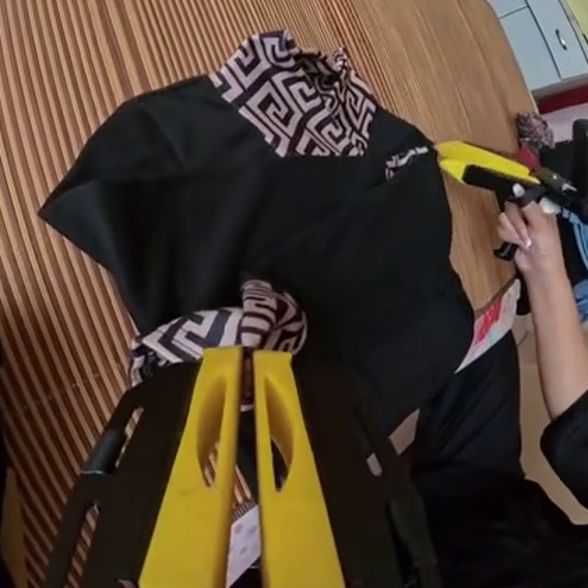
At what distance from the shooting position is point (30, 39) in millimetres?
246

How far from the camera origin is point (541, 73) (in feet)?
6.020

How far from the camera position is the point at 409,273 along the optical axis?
0.522m

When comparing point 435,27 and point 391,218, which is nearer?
point 391,218

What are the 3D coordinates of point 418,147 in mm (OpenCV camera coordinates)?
(193, -229, 583)

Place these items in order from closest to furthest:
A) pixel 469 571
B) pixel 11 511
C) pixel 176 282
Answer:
1. pixel 11 511
2. pixel 176 282
3. pixel 469 571

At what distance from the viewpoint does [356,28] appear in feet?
1.901

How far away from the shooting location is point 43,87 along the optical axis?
0.255 m

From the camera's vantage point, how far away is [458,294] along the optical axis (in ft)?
1.989

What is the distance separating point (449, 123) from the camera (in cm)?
73.2

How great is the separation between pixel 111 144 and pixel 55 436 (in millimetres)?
225

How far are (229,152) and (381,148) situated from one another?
26.7 cm

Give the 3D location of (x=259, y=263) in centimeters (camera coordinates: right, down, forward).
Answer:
(-3.1, -2.8, 35.2)

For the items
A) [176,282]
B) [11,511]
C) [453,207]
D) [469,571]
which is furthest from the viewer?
[453,207]

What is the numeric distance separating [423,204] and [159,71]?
0.382 m

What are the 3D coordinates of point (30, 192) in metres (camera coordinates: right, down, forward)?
(-0.188, -0.082, 0.244)

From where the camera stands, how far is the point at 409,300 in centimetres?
51.7

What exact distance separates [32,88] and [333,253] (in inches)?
12.48

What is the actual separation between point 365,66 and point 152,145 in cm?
42.7

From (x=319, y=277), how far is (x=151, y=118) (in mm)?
215

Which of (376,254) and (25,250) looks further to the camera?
(376,254)

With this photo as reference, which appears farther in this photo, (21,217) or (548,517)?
(548,517)

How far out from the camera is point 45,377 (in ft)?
0.781
